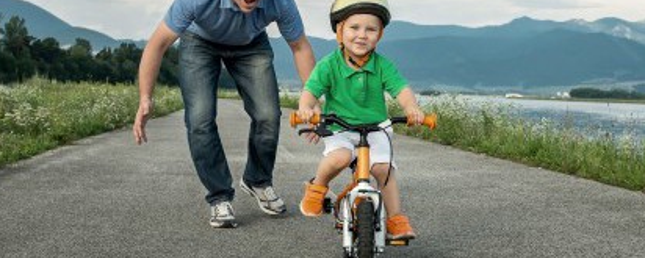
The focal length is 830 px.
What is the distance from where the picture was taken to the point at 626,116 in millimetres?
12057

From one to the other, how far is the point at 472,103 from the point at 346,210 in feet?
41.6

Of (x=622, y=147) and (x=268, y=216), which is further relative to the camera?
(x=622, y=147)

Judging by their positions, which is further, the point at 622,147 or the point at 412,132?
the point at 412,132

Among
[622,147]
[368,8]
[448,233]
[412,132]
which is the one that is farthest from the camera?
[412,132]

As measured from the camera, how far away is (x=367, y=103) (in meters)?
4.63

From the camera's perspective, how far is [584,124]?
12.7 meters

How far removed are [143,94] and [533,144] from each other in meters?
7.37

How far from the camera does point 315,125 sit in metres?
4.40

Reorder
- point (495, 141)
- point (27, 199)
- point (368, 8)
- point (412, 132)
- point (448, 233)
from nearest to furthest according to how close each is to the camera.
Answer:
point (368, 8), point (448, 233), point (27, 199), point (495, 141), point (412, 132)

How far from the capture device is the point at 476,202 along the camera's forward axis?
7.53m

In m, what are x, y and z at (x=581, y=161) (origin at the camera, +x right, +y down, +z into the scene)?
(3.20, 0.41, 10.04)

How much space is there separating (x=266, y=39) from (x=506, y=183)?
3771 millimetres

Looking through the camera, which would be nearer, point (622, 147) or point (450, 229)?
point (450, 229)

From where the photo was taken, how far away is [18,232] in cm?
594

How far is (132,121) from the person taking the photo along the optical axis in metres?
21.5

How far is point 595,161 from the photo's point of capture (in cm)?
966

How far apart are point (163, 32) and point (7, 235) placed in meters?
1.74

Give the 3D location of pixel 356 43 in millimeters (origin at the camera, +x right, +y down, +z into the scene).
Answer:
(179, -458, 4393)

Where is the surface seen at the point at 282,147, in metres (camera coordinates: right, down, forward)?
(-0.67, 0.32, 14.04)

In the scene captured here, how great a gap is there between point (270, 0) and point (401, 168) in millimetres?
5218

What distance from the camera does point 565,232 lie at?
5.95 meters

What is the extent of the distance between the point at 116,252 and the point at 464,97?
43.3 ft
